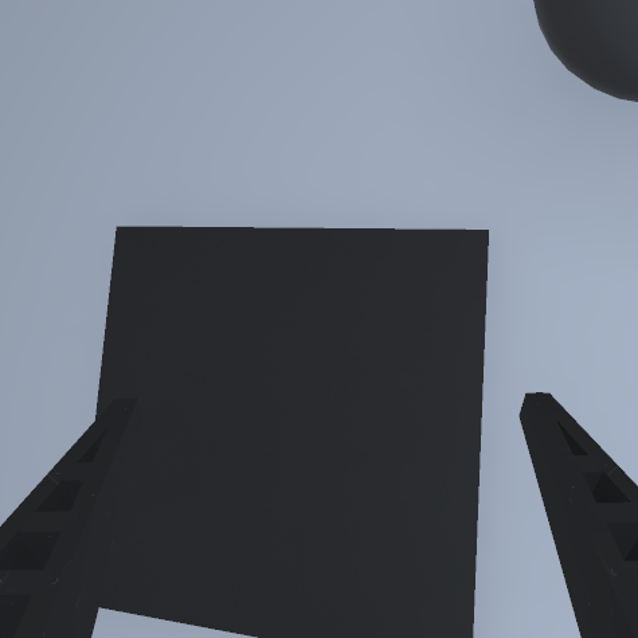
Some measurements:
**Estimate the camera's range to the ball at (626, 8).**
about 9.3cm

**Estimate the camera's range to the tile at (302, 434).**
about 13.8cm

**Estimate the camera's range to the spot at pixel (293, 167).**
about 15.1cm

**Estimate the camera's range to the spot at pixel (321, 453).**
about 13.6cm

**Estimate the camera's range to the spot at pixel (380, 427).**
about 13.4cm

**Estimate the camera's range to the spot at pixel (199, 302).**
about 14.8cm

